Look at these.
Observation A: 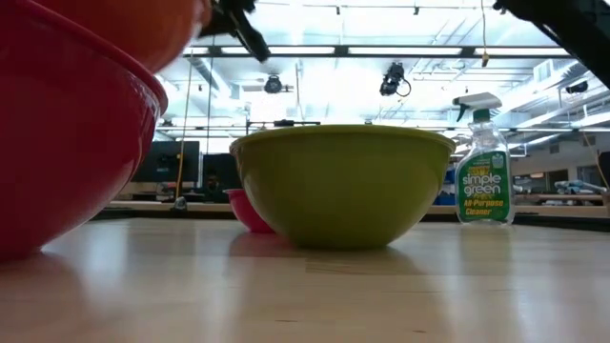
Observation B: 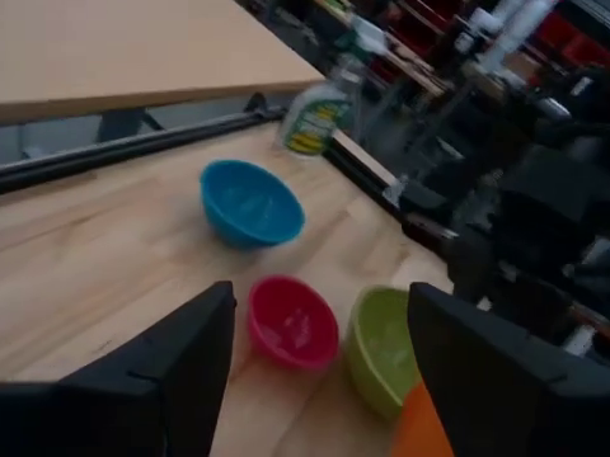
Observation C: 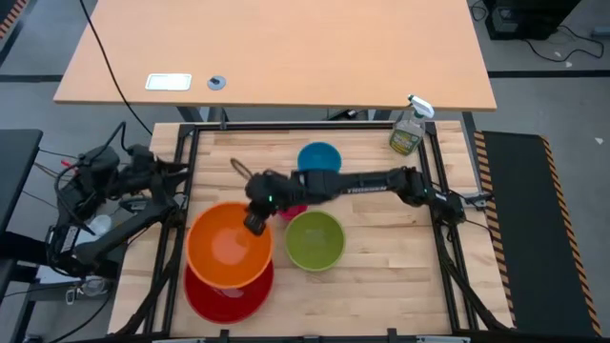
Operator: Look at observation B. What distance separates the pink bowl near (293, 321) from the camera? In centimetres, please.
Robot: about 49.5 centimeters
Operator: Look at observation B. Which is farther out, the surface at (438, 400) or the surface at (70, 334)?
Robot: the surface at (70, 334)
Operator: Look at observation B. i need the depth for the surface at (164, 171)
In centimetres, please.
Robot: about 58.1 centimeters
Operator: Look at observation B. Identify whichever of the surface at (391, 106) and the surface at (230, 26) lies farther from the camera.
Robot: the surface at (391, 106)
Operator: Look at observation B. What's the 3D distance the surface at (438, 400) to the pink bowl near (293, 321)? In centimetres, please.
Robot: about 41.1 centimeters
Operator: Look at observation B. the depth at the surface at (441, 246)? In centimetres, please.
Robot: about 33.3 centimeters
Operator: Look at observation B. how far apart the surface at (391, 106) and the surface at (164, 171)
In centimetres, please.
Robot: about 336.6 centimeters
